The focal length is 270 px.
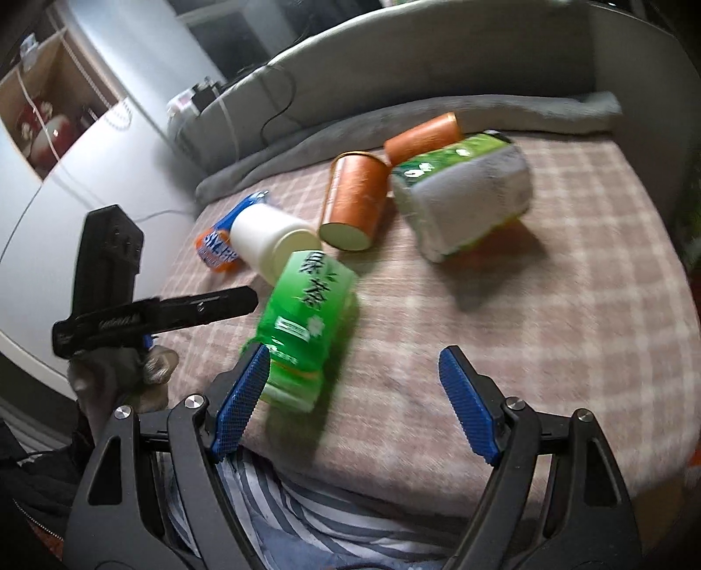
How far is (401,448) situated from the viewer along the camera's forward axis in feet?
0.498

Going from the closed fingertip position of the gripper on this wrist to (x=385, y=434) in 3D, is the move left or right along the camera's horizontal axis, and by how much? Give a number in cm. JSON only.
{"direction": "right", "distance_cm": 2.2}

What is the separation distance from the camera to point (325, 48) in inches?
11.31

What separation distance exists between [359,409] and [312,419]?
42 millimetres

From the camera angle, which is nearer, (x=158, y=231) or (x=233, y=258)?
(x=233, y=258)

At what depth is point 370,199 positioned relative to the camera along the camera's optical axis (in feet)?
0.808

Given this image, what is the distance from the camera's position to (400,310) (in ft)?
0.701

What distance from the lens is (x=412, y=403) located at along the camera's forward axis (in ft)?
0.551

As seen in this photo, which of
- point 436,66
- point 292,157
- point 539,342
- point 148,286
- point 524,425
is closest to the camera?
point 524,425

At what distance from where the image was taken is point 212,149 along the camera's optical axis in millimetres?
518

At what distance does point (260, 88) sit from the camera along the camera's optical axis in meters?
0.365

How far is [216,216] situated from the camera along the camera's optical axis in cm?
51.6

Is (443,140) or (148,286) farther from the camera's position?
(148,286)

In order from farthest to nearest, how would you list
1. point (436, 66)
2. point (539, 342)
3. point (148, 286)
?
point (148, 286)
point (436, 66)
point (539, 342)

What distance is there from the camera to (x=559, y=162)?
0.216 m

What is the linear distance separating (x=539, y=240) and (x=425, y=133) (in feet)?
0.499

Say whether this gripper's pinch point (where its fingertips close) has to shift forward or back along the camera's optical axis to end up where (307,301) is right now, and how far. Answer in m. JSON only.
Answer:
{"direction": "forward", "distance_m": 0.059}

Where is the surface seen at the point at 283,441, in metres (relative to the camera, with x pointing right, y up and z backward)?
(-0.057, -0.136, -0.189)

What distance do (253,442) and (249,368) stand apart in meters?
0.165

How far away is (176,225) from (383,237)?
0.586 meters

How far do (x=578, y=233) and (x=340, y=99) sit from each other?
0.378 m

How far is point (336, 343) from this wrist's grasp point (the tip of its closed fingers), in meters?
0.096

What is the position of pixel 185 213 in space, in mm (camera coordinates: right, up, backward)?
(-441, 167, -605)

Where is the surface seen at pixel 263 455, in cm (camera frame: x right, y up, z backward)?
(-8.1, -16.3, -19.8)

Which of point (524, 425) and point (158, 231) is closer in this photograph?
point (524, 425)

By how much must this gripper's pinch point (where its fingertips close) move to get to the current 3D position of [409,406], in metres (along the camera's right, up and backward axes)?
(0.038, -0.052, -0.038)

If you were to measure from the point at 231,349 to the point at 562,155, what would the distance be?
0.444 m
